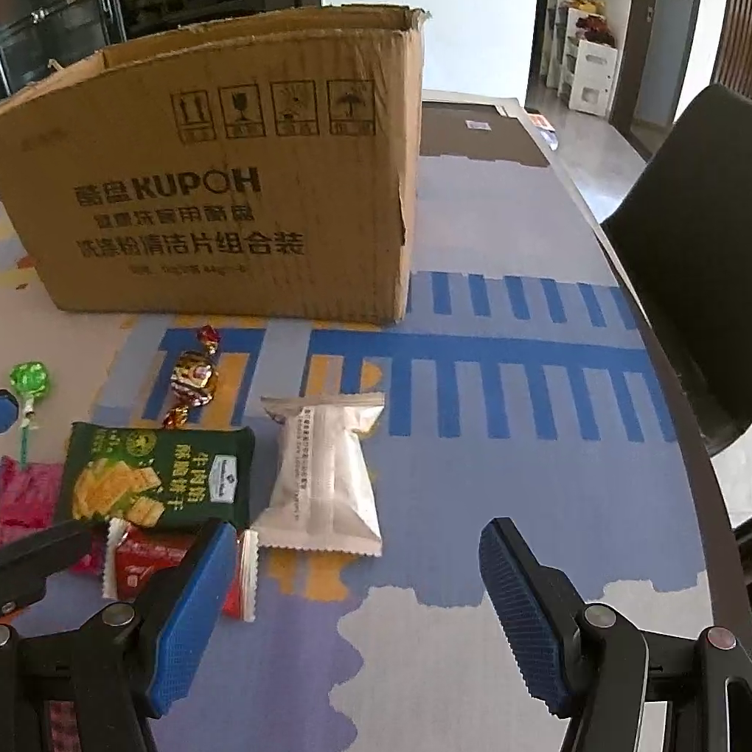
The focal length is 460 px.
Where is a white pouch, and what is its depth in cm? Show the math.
Location: (326, 470)
Endpoints: (316, 551), (319, 396)
Size in the image = √((319 − 316)² + (551 − 396)²) = 155 px
True size ≈ 6.0 cm
Depth = focal length × true size / size in the image = 460 × 6.0 / 155 = 17.8 cm
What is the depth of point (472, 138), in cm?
40.8
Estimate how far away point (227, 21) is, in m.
0.212
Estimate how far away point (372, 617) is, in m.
0.156
